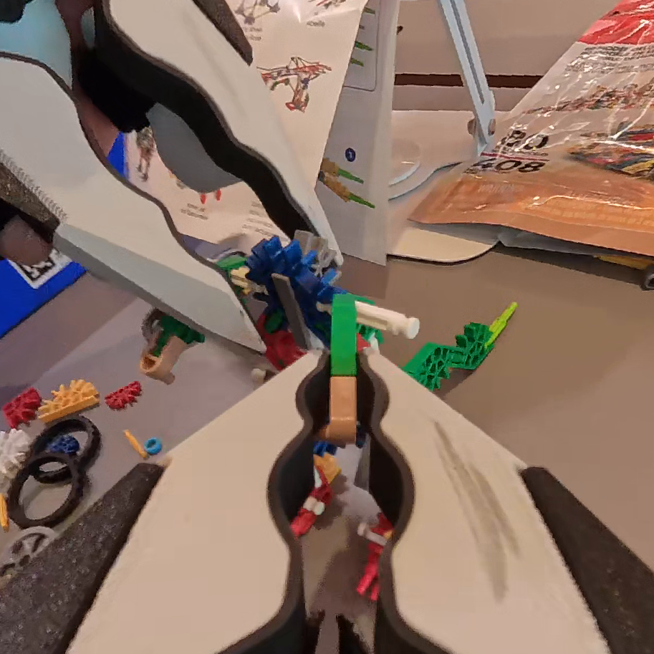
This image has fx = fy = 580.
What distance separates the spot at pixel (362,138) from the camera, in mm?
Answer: 312 millimetres
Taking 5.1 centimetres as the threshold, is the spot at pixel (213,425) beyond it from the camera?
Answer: yes
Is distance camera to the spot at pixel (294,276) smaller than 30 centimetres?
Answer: yes
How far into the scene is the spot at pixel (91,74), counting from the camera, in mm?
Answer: 197 millimetres
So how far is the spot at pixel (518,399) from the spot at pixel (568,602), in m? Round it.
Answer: 0.22 metres
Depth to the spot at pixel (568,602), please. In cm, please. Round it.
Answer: 7 centimetres
